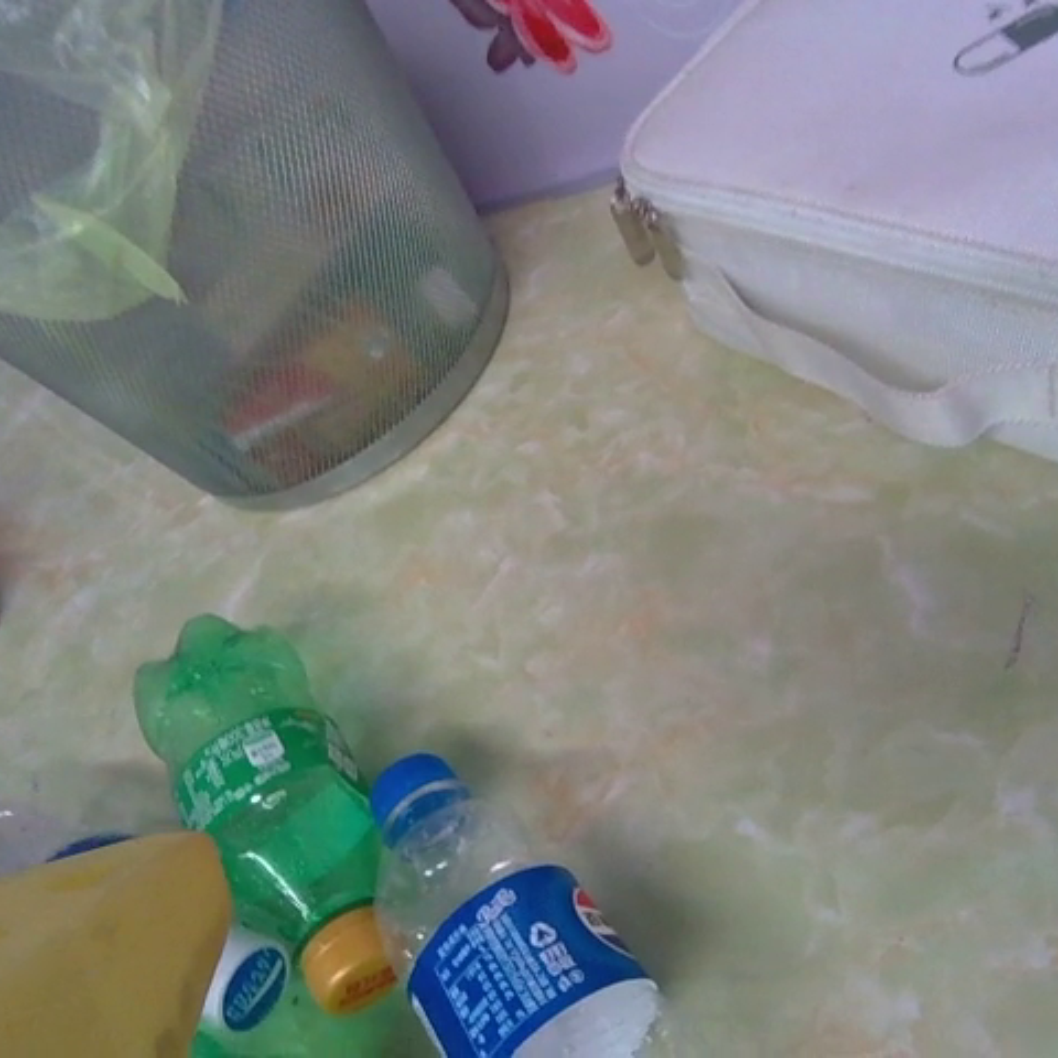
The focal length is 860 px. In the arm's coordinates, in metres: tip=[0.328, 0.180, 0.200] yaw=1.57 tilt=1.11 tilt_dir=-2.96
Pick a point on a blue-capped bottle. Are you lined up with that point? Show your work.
Blue-capped bottle: at (508, 948)
Where the gripper would land if lowered straight down: (892, 1043)
Error right in the image ≈ -0.087 m
Error up in the image ≈ 0.021 m
Image right, in the arm's axes = (cos(yaw), sin(yaw)) = (cos(1.57), sin(1.57)) = (0.001, 1.000)
Image up, in the arm's axes = (-sin(yaw), cos(yaw)) = (-1.000, 0.001)
Move = error right × image right + error up × image up = -0.087 × (0.001, 1.000) + 0.021 × (-1.000, 0.001) = (-0.021, -0.087) m
Goal = tip + move = (0.328, 0.180) + (-0.021, -0.087) = (0.307, 0.093) m
Distance to move = √((-0.021)² + (-0.087)²) = 0.089 m
Lined up (within 0.02 m)? 0.089 ≥ 0.02, so no
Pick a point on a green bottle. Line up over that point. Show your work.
Green bottle: at (254, 772)
Where the gripper would land if lowered straight down: (892, 1043)
Error right in the image ≈ -0.184 m
Error up in the image ≈ 0.082 m
Image right, in the arm's axes = (cos(yaw), sin(yaw)) = (cos(1.57), sin(1.57)) = (0.001, 1.000)
Image up, in the arm's axes = (-sin(yaw), cos(yaw)) = (-1.000, 0.001)
Move = error right × image right + error up × image up = -0.184 × (0.001, 1.000) + 0.082 × (-1.000, 0.001) = (-0.082, -0.184) m
Goal = tip + move = (0.328, 0.180) + (-0.082, -0.184) = (0.246, -0.004) m
Distance to move = √((-0.082)² + (-0.184)²) = 0.201 m
Lined up before moving (within 0.02 m)? 0.201 ≥ 0.02, so no
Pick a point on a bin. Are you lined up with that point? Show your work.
Bin: at (210, 265)
Where the gripper would land if lowered straight down: (892, 1043)
Error right in the image ≈ -0.180 m
Error up in the image ≈ 0.245 m
Image right, in the arm's axes = (cos(yaw), sin(yaw)) = (cos(1.57), sin(1.57)) = (0.001, 1.000)
Image up, in the arm's axes = (-sin(yaw), cos(yaw)) = (-1.000, 0.001)
Move = error right × image right + error up × image up = -0.180 × (0.001, 1.000) + 0.245 × (-1.000, 0.001) = (-0.245, -0.180) m
Goal = tip + move = (0.328, 0.180) + (-0.245, -0.180) = (0.083, 0.000) m
Distance to move = √((-0.245)² + (-0.180)²) = 0.304 m
Lined up (within 0.02 m)? 0.304 ≥ 0.02, so no
